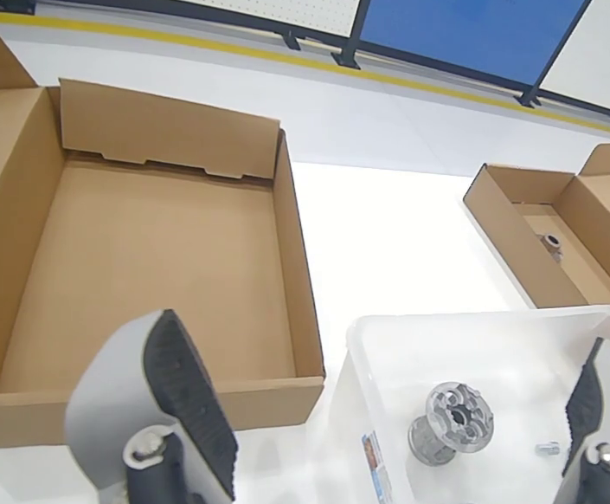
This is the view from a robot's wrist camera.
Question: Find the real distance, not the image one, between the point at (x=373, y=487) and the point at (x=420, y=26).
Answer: Roughly 238.7 cm.

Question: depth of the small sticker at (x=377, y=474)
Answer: 24.4 cm.

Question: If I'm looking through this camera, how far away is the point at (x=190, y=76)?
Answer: I'd estimate 182.3 cm.

